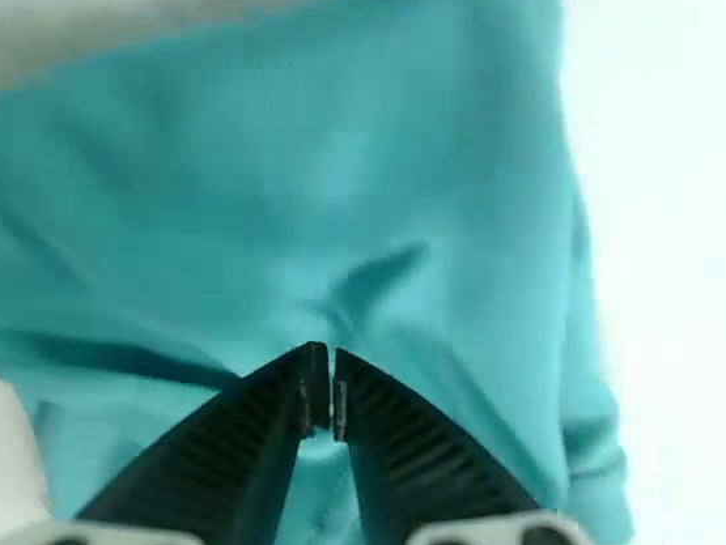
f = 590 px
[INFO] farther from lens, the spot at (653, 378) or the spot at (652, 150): the spot at (653, 378)
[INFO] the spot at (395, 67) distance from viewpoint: 12.5 centimetres
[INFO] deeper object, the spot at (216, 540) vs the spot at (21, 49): the spot at (21, 49)
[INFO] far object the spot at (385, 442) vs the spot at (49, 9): the spot at (49, 9)
